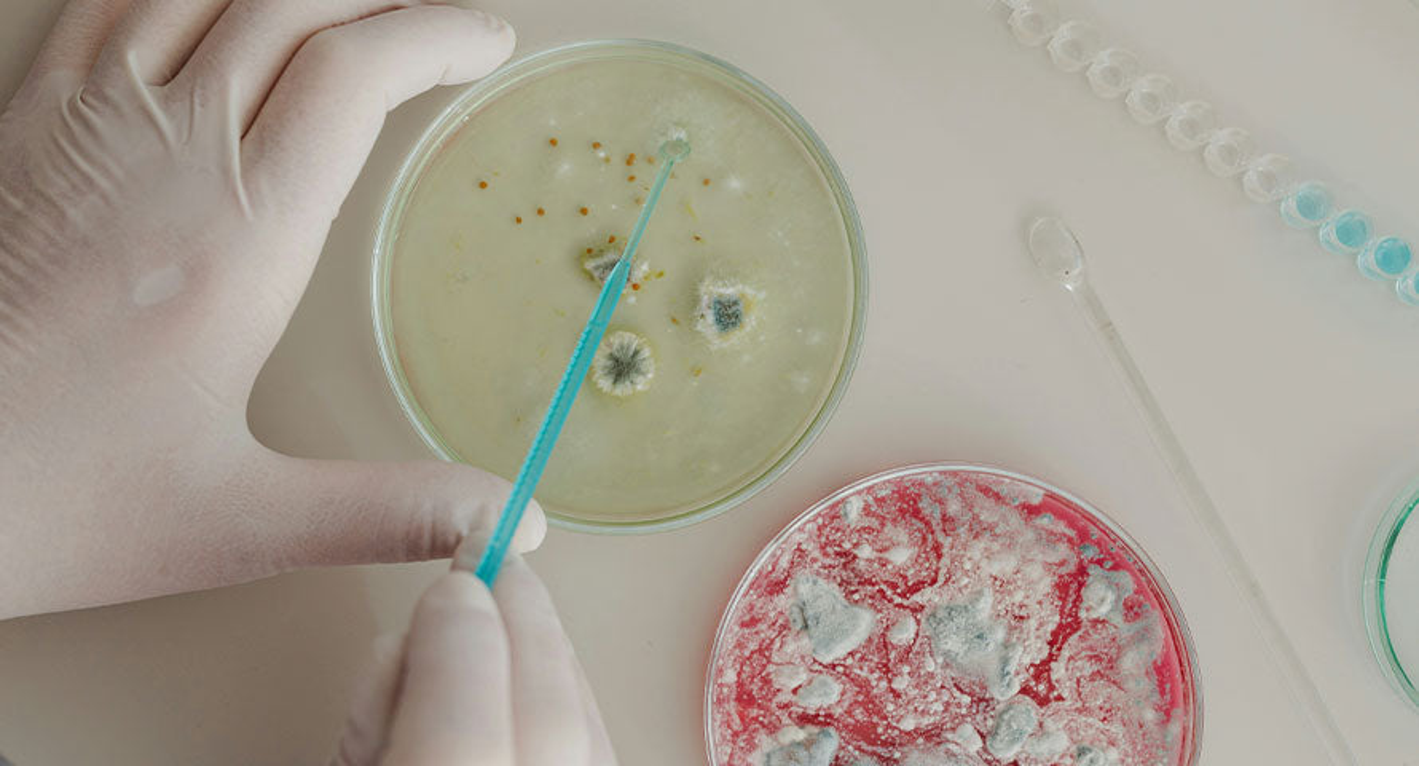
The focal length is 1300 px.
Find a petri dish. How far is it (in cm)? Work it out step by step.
Position in the image: (684, 299)
Edges: (393, 189), (852, 371)
Size in pixels = √((852 - 393)² + (371 - 189)²) = 494 px
True size ≈ 9.5 cm
Distance = focal length · true size / size in pixels = 1300 · 9.5 / 494 = 25.0 cm
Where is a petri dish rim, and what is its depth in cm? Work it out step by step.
Position in the image: (528, 72)
Edges: (399, 173), (858, 350)
Size in pixels = √((858 - 399)² + (350 - 173)²) = 492 px
True size ≈ 9.4 cm
Distance = focal length · true size / size in pixels = 1300 · 9.4 / 492 = 24.8 cm
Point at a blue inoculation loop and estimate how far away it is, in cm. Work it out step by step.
Position in the image: (573, 375)
Edges: (483, 580), (678, 136)
Size in pixels = √((678 - 483)² + (580 - 136)²) = 485 px
True size ≈ 8.1 cm
Distance = focal length · true size / size in pixels = 1300 · 8.1 / 485 = 21.7 cm
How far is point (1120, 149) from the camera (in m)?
0.255
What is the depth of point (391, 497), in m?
0.226
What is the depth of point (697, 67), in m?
0.251
